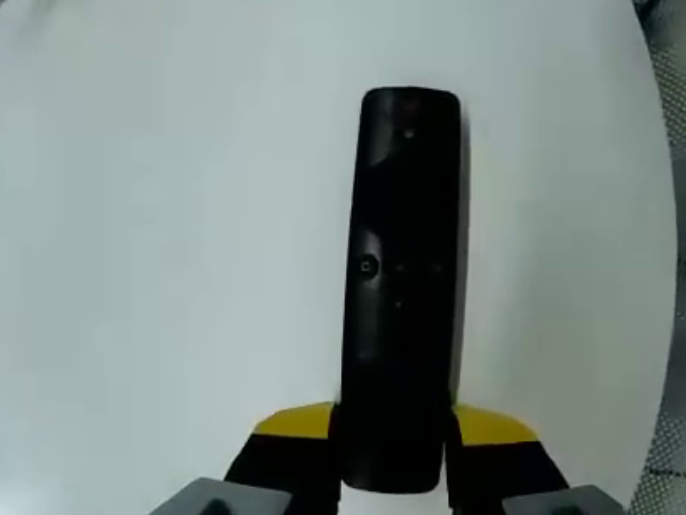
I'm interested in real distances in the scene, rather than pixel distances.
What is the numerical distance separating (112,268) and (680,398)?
0.932 ft

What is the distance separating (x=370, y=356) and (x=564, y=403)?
81 mm

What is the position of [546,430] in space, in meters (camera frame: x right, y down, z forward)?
(0.077, 0.072, 0.112)

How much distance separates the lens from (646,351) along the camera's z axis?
0.103 metres

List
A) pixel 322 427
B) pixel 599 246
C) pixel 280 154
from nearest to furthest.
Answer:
pixel 322 427, pixel 599 246, pixel 280 154

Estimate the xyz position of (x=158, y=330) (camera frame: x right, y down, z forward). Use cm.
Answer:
(-8.9, 3.5, 15.0)

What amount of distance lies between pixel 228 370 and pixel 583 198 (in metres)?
0.162

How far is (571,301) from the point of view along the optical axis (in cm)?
11.3

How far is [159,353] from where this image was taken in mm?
149

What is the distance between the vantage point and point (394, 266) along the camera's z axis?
112 millimetres

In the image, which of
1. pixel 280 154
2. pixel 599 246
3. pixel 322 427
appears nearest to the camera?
pixel 322 427

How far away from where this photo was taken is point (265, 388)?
0.449 ft

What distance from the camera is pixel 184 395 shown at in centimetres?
14.5

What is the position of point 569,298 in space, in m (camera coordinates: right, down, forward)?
(0.085, 0.017, 0.114)

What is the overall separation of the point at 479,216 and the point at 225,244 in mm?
103

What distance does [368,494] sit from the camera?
12.6 centimetres

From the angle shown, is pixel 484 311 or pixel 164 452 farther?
pixel 164 452

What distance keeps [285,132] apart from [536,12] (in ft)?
0.441

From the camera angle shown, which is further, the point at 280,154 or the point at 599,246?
the point at 280,154

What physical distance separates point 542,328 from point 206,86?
0.612 ft

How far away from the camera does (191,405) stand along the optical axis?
0.474 feet

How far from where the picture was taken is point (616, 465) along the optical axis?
0.102 meters

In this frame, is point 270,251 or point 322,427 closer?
point 322,427
